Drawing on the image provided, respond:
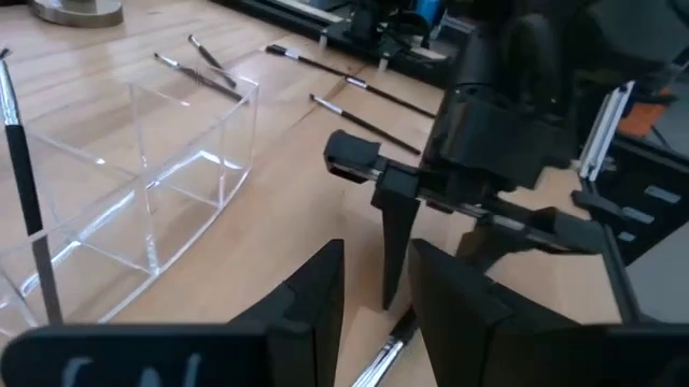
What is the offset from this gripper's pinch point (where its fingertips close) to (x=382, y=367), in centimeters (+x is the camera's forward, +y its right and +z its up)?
(9.1, 1.0, -8.0)

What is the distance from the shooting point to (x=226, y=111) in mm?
361

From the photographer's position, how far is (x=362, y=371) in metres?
0.20

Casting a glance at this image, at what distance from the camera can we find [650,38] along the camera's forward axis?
152mm

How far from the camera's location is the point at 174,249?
0.23 m

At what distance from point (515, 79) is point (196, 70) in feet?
1.17

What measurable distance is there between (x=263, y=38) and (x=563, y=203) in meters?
0.47

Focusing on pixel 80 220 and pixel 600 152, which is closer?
pixel 80 220

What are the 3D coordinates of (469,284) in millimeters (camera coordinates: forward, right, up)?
(73, 26, -18)

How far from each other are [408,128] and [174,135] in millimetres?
260

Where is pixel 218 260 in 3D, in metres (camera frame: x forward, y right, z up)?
(0.228, -0.085, -0.042)

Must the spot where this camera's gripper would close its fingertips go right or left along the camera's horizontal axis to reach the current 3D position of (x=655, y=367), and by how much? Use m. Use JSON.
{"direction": "right", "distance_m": 0.022}

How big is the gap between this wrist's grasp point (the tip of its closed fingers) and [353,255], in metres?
0.15

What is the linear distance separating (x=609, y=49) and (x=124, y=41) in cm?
48.7

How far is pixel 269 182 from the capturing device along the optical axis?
29.6 cm

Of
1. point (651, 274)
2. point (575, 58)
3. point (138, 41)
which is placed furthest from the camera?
point (651, 274)

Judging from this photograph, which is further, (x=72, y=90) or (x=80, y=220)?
(x=72, y=90)

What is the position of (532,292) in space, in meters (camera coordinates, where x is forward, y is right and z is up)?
(0.274, 0.146, -0.076)

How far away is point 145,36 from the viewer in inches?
17.46

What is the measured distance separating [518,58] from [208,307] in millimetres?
222

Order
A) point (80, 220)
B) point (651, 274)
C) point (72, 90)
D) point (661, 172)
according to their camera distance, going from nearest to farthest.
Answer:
point (80, 220) → point (72, 90) → point (661, 172) → point (651, 274)

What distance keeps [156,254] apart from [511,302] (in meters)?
0.22

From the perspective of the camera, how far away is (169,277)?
0.21m

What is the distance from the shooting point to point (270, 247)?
9.69 inches

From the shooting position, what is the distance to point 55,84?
12.76 inches

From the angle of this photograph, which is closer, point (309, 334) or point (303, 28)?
point (309, 334)

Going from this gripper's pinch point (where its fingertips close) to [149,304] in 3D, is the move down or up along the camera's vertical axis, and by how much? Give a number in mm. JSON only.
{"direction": "down", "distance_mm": 42}
